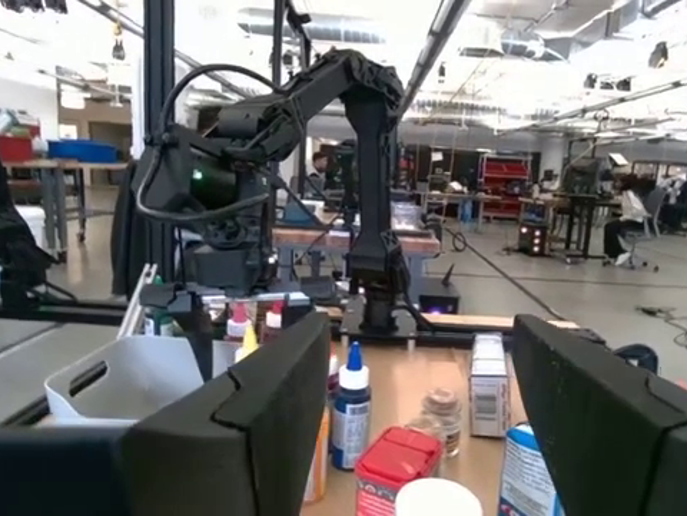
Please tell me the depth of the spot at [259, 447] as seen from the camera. approx. 0.063 m
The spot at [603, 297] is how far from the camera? approx. 4.093 m
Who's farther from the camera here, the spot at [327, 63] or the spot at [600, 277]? the spot at [600, 277]
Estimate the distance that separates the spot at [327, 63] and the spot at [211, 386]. approx. 0.553 m
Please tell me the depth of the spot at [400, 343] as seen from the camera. approx. 0.751 m
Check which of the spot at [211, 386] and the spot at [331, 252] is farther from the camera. the spot at [331, 252]
